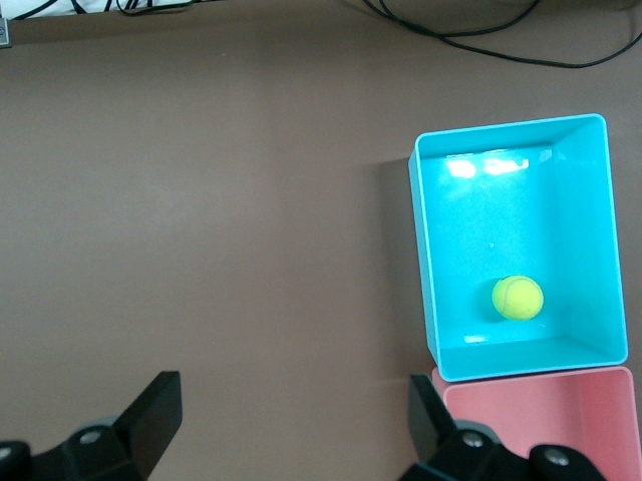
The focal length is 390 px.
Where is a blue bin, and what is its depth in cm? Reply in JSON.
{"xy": [514, 197], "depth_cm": 58.4}
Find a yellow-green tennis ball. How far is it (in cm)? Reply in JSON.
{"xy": [518, 298], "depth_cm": 53.0}
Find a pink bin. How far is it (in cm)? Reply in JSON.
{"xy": [580, 410], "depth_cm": 57.8}
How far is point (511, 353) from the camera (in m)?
0.539
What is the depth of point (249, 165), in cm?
59.7
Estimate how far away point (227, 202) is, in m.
0.599
